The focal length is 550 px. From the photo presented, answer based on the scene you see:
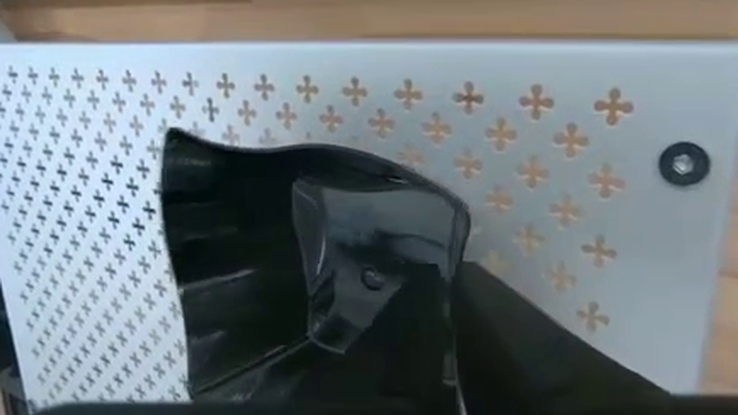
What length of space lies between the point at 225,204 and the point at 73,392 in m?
0.19

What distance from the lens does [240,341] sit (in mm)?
164

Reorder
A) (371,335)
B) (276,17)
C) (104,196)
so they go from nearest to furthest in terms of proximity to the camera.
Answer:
(371,335) → (104,196) → (276,17)

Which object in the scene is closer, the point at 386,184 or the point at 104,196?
the point at 386,184

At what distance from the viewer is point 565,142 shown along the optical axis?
117 mm

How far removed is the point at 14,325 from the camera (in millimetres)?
304

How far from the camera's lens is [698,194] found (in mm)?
104

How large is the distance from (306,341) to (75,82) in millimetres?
137

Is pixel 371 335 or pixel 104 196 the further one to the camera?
pixel 104 196

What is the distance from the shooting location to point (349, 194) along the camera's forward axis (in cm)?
14.2

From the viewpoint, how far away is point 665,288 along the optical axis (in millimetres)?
112

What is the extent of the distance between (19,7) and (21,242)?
0.30 meters

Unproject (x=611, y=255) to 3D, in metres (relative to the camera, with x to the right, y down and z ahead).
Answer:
(0.053, 0.011, 0.117)

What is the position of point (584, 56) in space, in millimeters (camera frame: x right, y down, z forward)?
(44, -31, 110)

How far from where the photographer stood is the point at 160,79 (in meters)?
0.18

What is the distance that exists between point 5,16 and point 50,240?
33.3 centimetres

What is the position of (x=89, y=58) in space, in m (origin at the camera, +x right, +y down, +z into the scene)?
(-0.102, -0.054, 0.205)

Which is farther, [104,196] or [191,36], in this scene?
[191,36]

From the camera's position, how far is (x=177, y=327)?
219 millimetres

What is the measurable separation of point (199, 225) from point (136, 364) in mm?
117

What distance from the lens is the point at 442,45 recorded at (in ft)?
0.42

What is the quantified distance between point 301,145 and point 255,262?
0.04m

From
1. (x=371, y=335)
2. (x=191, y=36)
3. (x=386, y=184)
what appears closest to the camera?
(x=371, y=335)
